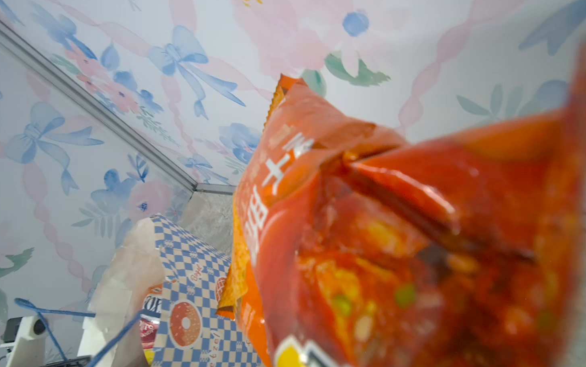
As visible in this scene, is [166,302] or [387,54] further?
[387,54]

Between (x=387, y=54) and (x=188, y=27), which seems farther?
(x=188, y=27)

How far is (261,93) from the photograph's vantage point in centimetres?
47.2

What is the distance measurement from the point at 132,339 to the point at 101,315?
54 millimetres

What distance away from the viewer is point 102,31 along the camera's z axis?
504mm

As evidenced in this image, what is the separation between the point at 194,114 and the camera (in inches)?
23.98

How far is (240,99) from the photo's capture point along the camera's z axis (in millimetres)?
506

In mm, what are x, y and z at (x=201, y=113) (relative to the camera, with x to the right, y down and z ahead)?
(-197, -141, 595)

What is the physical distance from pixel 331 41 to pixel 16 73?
0.728 m

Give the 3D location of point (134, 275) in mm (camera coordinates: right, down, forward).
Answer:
(-255, 140, 439)

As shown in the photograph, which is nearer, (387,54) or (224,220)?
(387,54)

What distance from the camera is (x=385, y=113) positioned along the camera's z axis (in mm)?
400

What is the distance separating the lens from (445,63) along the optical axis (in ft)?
1.010

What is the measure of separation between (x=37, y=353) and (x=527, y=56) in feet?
2.375

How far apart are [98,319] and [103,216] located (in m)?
0.468

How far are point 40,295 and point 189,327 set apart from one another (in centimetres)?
60.6

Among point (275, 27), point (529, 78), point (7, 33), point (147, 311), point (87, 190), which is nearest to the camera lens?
point (529, 78)

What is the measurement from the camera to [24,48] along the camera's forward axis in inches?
24.59

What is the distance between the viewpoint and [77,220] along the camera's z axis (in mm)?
721

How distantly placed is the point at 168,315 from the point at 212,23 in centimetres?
36.5

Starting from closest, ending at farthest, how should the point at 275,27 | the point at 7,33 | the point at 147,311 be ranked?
the point at 275,27
the point at 147,311
the point at 7,33

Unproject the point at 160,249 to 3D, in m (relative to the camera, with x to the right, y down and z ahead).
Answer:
(-0.173, 0.082, 0.358)

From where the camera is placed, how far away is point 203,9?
0.386 m
